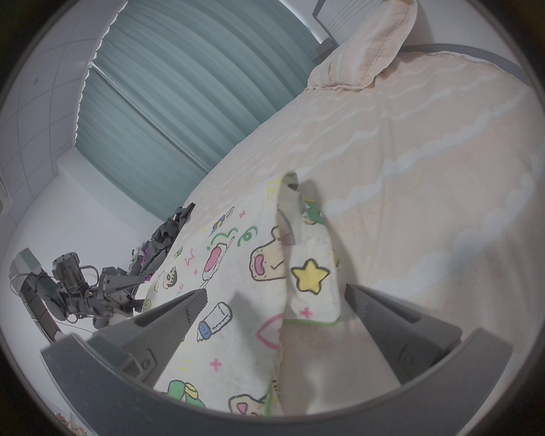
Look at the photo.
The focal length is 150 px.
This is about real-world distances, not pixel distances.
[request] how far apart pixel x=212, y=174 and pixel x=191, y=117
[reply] Somewhere around 86.7cm.
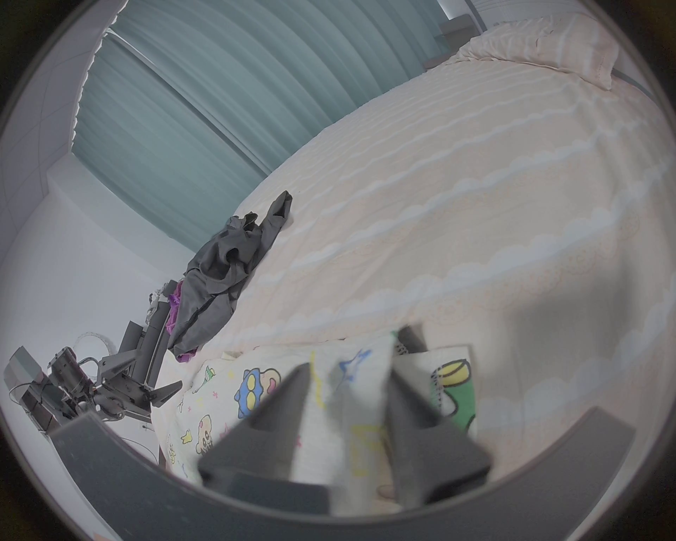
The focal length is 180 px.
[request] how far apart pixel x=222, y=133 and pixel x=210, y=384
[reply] Somewhere around 160.7cm.
